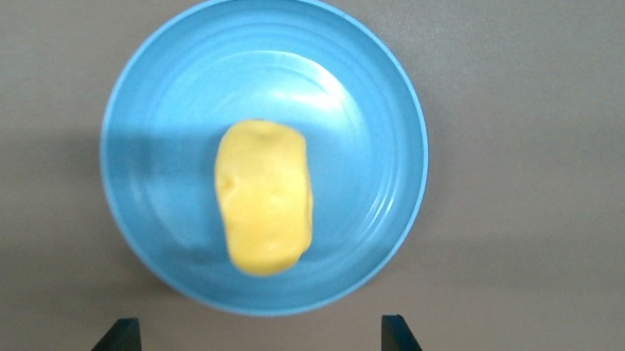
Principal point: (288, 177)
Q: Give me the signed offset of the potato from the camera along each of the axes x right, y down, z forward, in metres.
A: -0.014, 0.011, 0.221
